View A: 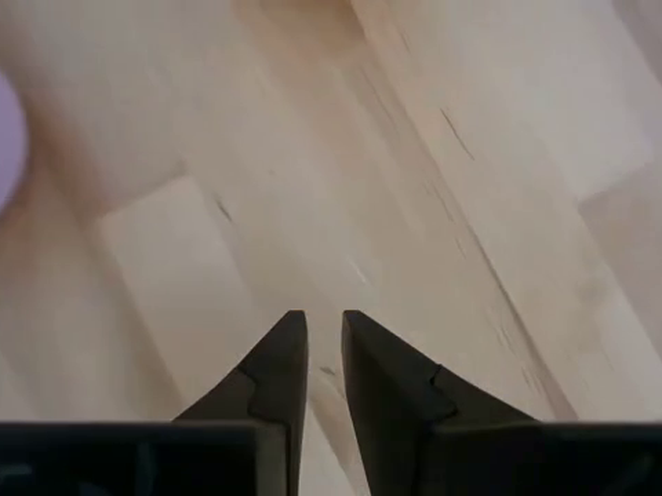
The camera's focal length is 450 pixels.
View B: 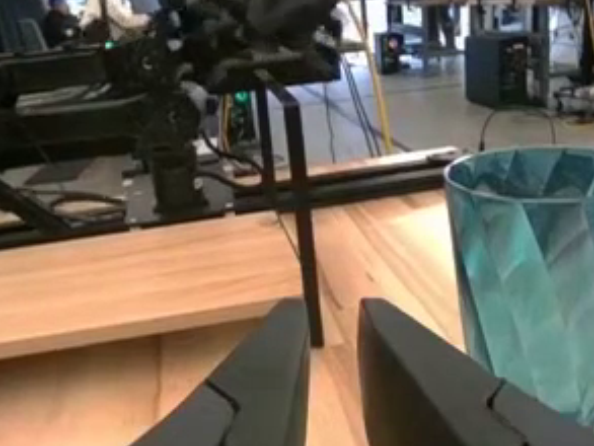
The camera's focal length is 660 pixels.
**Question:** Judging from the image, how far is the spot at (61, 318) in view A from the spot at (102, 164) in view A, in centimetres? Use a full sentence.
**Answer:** From the spot at (61, 318) in view A to the spot at (102, 164) in view A it is 6.1 centimetres.

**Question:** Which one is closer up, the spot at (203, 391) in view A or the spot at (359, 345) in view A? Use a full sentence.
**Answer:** Of the spot at (203, 391) in view A and the spot at (359, 345) in view A, the lower depth value goes to the spot at (359, 345) in view A.

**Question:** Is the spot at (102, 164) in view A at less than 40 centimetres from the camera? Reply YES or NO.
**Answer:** YES.

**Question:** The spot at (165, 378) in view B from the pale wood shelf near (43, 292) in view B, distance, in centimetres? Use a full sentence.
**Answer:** A straight line from the spot at (165, 378) in view B to the pale wood shelf near (43, 292) in view B would be 12.8 centimetres long.

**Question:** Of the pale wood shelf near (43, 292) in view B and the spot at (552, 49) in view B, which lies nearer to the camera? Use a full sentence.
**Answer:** Of the pale wood shelf near (43, 292) in view B and the spot at (552, 49) in view B, nearest the camera position is the pale wood shelf near (43, 292) in view B.

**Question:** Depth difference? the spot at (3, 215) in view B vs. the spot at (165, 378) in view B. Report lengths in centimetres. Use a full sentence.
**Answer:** Depth-wise, the spot at (3, 215) in view B exceeds the spot at (165, 378) in view B by 38.2 centimetres.

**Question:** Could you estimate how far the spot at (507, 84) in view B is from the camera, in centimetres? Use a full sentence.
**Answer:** The depth of the spot at (507, 84) in view B is 486.9 centimetres.

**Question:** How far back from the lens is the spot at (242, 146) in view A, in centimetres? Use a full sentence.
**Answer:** The z-distance from the camera to the spot at (242, 146) in view A is 17.8 centimetres.

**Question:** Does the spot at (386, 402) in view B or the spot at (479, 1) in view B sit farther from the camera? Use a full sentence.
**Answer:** Given the spot at (386, 402) in view B and the spot at (479, 1) in view B, the farther one from the lens is the spot at (479, 1) in view B.

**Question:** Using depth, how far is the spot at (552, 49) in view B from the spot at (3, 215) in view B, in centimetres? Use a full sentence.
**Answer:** The real-world distance between the spot at (552, 49) in view B and the spot at (3, 215) in view B is approximately 477.9 centimetres.

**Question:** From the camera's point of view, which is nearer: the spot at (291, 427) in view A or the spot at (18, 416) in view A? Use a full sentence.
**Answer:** Between the spot at (291, 427) in view A and the spot at (18, 416) in view A, the one closer to the camera is the spot at (291, 427) in view A.

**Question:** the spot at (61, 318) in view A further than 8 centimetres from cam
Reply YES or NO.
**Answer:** YES.

